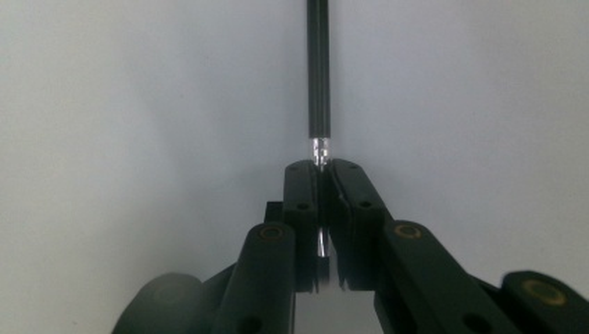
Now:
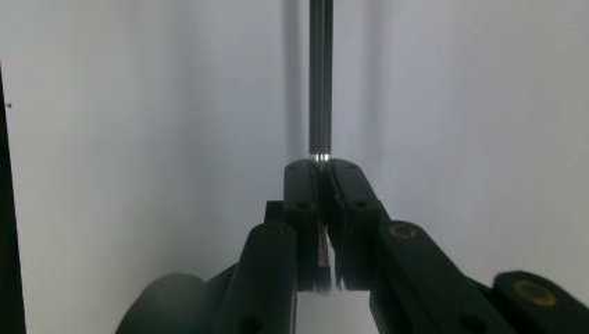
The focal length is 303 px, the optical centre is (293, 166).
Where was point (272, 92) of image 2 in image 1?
[17, 24]
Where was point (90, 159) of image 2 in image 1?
out of view
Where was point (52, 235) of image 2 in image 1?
out of view
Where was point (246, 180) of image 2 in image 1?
[28, 134]
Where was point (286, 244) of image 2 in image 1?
on the gripper
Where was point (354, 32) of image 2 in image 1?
out of view
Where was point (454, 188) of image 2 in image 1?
[259, 52]
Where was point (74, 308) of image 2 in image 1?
out of view
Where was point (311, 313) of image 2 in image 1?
[156, 268]
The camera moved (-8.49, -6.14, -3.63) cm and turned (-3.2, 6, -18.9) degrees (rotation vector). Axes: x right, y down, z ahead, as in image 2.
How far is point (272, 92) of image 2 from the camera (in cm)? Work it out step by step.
Same point in image 1: (17, 24)
Lens distortion: small
Corrected for the turn = (17, 24) rotated by (3.2, -6, 18.9) degrees = (16, -114)
Shift in x = 16 - 272 = -256 px
Pixels from centre = 16 - 293 = -277 px
Depth = (focal length · move right - pixels from centre · move ahead) / shift = (303 · (-8.49) - (-277) · (-3.63)) / (-256) = (-2572.47 - 1005.51) / (-256) = -3577.98 / (-256) = 14.0 cm
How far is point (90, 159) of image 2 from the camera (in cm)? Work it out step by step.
Same point in image 1: out of view, so can't triangulate
Estimated depth ≈ 14.4 cm
